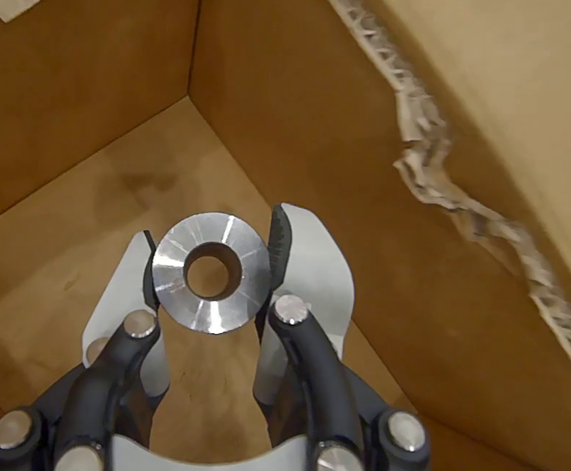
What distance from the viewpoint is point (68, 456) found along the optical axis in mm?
57

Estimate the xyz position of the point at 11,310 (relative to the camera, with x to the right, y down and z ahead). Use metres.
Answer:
(-0.177, 0.052, 0.204)

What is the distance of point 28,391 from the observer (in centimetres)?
20.2

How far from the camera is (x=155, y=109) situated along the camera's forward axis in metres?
0.243

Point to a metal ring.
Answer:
(212, 272)

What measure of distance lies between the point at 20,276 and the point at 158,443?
0.142 meters

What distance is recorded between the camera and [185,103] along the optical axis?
259 mm

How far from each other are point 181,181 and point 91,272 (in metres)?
0.089

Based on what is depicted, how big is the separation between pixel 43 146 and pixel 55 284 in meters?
0.094

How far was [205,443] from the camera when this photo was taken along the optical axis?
0.238m

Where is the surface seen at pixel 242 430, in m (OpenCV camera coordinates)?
(-0.031, 0.136, 0.247)

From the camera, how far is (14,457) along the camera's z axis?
58 millimetres

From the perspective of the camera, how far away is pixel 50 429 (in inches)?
2.59

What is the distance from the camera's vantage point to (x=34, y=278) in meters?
0.211

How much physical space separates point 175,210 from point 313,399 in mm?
200
